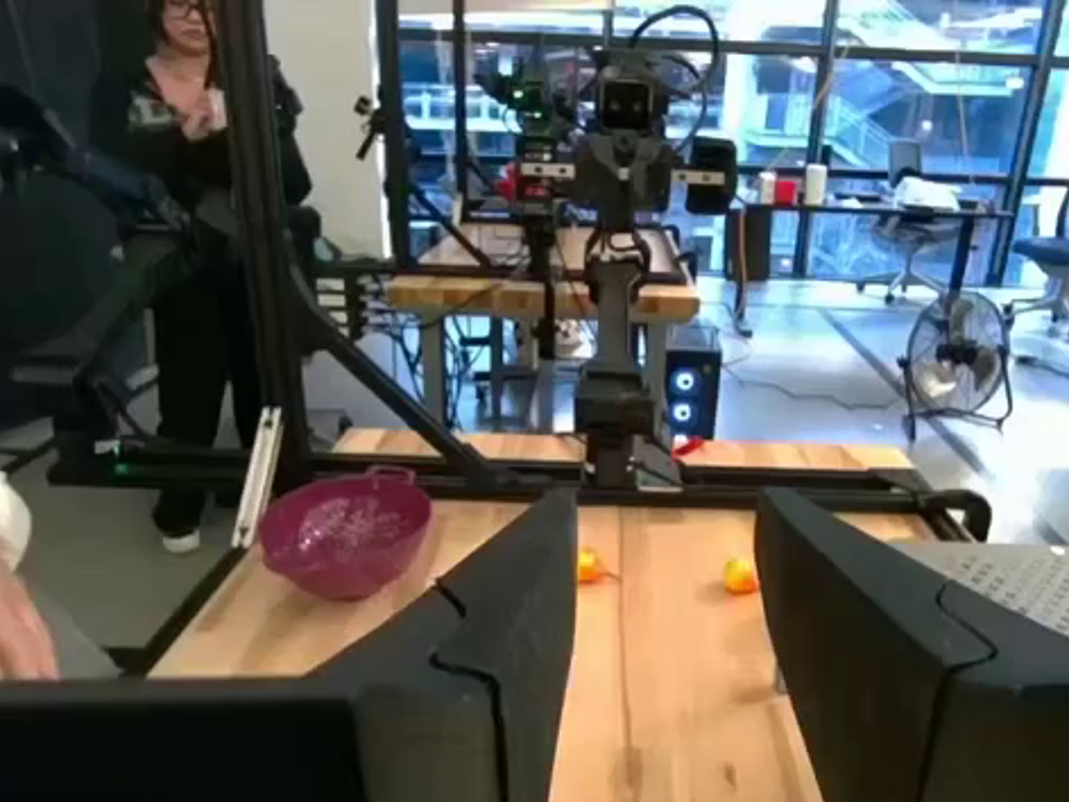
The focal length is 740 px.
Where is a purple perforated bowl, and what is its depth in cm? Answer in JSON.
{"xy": [340, 531], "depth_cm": 70.2}
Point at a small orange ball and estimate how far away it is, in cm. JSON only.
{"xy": [739, 576], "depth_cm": 69.6}
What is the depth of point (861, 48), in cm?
443.6
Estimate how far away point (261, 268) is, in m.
0.729
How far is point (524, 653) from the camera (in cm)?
7.0
